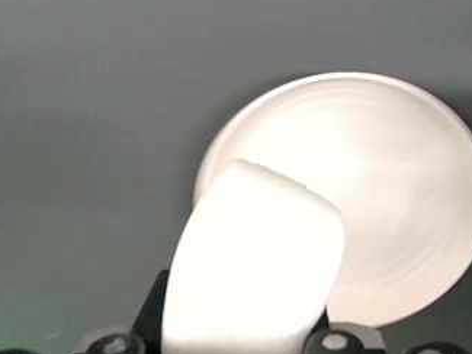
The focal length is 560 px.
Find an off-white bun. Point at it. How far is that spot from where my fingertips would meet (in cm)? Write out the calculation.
Where the fingertips would meet: at (240, 326), depth ≈ 16.4 cm
Off-white bun: at (250, 287), depth ≈ 11.9 cm
Ahead = object depth - fingertip depth = 11.9 - 16.4 = -4.5 cm
Right of the fingertips ≈ 0.5 cm
Down from the fingertips ≈ -2.5 cm
Straight-line distance = √(ahead² + right² + down²) = √((-4.5)² + 0.5² + (-2.5)²) = 5.2 cm
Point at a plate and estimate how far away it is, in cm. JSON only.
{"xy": [394, 196], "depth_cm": 39.6}
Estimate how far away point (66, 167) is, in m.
0.41
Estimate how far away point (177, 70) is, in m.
0.38
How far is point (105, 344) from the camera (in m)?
0.12
